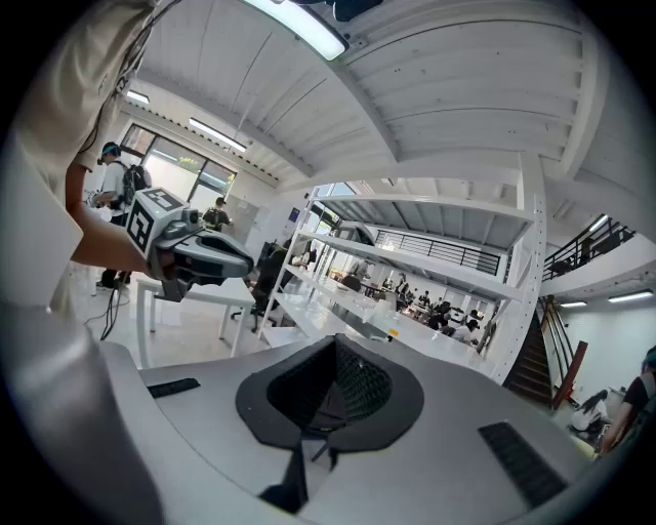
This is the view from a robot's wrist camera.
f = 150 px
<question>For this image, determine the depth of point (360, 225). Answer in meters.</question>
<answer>Roughly 1.409 m</answer>
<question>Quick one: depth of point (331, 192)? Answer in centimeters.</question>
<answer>Roughly 576.0 cm</answer>
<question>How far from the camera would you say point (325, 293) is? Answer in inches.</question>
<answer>Roughly 47.8 in</answer>
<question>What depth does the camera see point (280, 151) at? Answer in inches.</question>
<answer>Roughly 95.8 in</answer>
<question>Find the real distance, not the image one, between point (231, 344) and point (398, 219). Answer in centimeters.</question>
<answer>Roughly 217.5 cm</answer>
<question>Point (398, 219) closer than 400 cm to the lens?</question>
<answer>Yep</answer>
